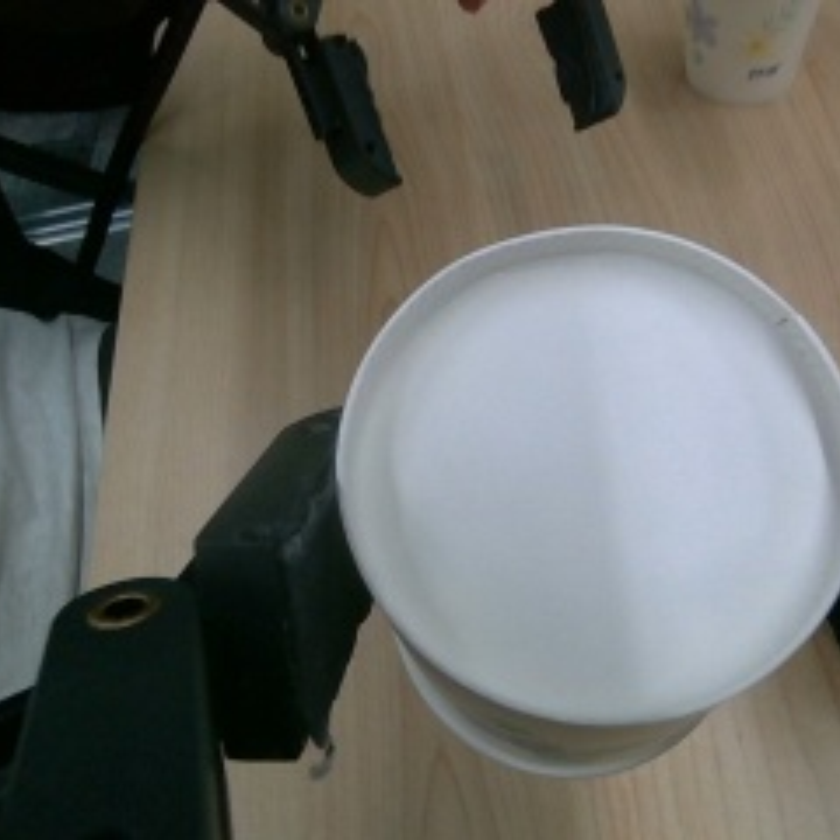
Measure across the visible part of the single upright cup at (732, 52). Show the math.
Real size ≈ 5.4 cm
Opposite edges: (684, 52), (803, 52)
Apparent size = 803 − 684 = 119 px
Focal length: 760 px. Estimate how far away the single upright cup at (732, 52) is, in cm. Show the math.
Depth = focal length × real size ÷ apparent size = 760 × 5.4 ÷ 119 = 34.5 cm
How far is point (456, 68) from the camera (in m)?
0.407
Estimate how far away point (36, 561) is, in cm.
29.7
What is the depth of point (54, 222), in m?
1.240
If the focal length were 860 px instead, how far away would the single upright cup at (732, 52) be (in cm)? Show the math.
Depth = focal length × real size ÷ apparent size = 860 × 5.4 ÷ 119 = 39.0 cm
